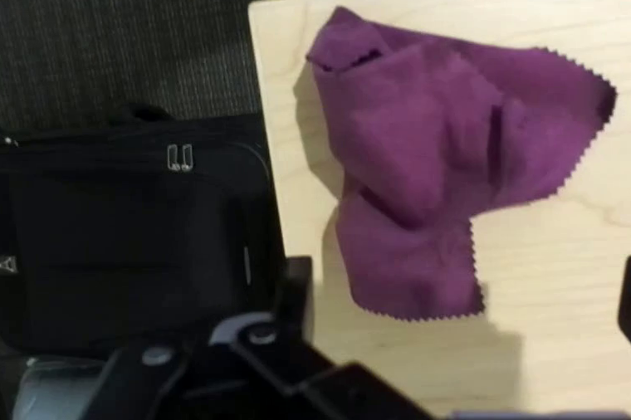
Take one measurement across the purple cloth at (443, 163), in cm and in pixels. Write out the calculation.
Real span: about 10.9 cm
Opposite edges: (412, 319), (468, 42)
Span in pixels = sqrt((468 - 412)^2 + (319 - 42)^2) = 283 px
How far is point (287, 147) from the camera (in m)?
0.25
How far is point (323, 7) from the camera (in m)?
0.24
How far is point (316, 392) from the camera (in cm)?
9.3
